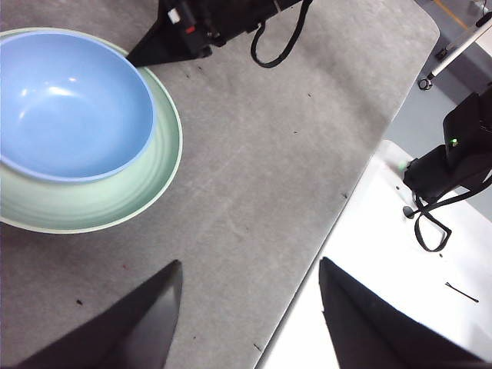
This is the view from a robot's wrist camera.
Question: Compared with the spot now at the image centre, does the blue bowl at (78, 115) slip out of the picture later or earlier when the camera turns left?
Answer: later

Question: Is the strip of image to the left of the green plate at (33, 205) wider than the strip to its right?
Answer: no

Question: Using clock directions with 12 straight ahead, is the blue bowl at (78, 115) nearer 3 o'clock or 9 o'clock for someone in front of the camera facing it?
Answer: 3 o'clock

